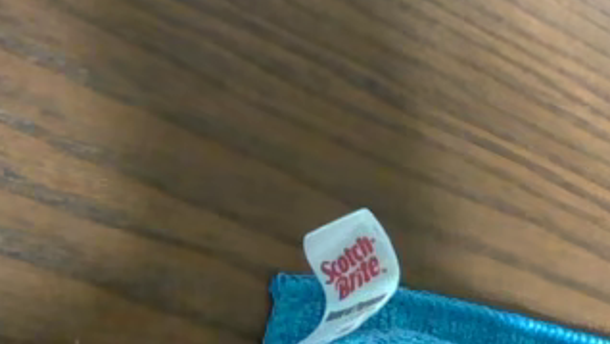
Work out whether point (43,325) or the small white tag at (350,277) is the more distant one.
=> small white tag at (350,277)
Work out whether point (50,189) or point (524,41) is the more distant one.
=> point (524,41)
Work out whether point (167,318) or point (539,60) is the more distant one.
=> point (539,60)
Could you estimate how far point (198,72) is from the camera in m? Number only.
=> 0.127
